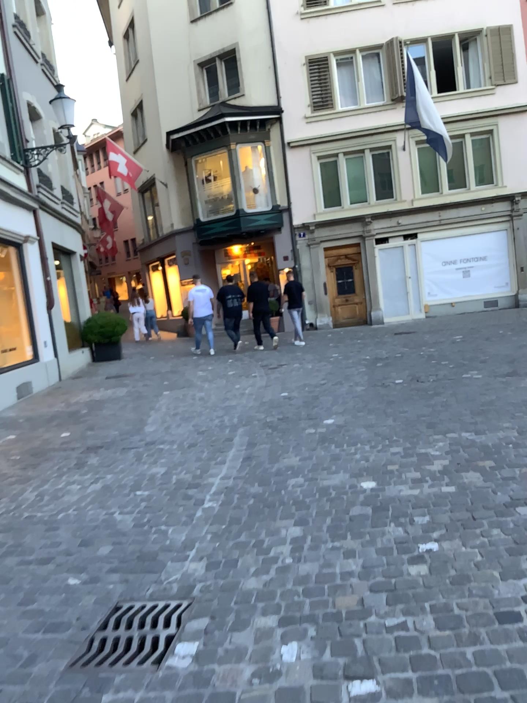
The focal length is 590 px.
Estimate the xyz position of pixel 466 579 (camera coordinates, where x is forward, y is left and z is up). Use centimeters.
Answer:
(235, -82, -94)

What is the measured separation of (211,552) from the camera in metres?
2.96

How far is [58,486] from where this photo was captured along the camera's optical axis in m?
4.29

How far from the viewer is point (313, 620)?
2.23 meters

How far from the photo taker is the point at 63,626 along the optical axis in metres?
2.45

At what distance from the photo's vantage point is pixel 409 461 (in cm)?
389

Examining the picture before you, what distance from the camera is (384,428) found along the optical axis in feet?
15.8

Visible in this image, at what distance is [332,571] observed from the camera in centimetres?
258

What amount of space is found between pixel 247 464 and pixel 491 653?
2.64 m

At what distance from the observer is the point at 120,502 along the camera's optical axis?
382 centimetres

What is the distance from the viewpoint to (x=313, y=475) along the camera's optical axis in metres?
3.91

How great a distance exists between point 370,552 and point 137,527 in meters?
1.41

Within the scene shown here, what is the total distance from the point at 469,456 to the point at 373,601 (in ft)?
5.93

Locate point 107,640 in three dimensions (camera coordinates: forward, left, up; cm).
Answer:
(235, 62, -119)

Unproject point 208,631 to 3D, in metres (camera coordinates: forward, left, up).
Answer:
(2.28, 0.21, -1.12)

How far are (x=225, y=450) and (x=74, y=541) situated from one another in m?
1.73
